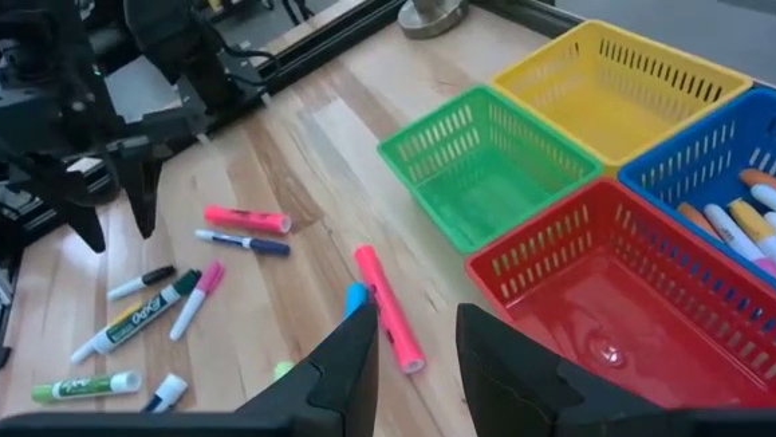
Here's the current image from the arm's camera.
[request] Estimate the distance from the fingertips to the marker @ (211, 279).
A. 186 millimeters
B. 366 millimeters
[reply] B
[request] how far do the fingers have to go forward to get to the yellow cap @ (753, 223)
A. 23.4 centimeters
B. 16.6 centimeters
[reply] B
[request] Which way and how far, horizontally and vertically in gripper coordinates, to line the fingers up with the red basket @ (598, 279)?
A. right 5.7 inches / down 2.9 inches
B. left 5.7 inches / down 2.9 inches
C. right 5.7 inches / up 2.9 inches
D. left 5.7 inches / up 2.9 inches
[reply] A
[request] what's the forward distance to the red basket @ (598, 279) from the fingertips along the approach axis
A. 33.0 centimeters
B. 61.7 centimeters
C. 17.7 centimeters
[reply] C
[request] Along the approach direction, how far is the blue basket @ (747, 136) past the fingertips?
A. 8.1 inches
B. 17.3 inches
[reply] A
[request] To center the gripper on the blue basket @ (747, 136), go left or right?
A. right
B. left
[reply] A
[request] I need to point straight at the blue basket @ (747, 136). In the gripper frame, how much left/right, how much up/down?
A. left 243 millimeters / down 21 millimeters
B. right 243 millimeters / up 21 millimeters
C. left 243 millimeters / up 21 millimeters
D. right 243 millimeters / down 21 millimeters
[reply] B
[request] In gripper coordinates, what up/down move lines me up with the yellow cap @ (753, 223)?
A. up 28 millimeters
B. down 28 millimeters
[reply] B
